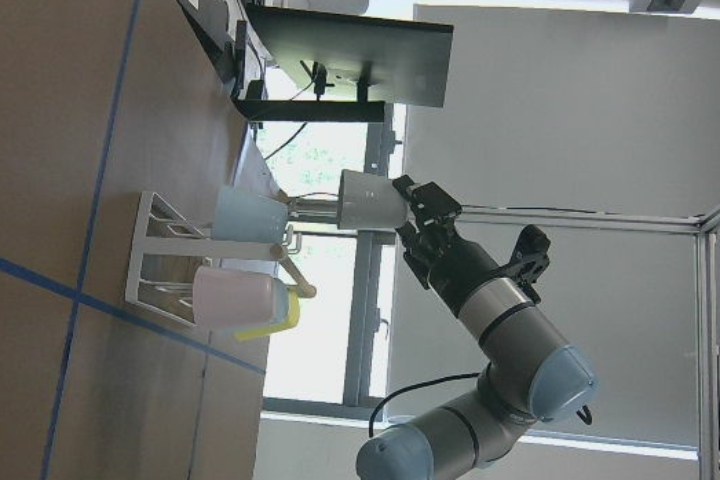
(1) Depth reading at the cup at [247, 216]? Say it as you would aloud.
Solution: seven hundred twenty-six millimetres
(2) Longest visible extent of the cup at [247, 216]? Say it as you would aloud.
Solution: eighty-two millimetres
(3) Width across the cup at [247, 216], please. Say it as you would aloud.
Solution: fifty-six millimetres
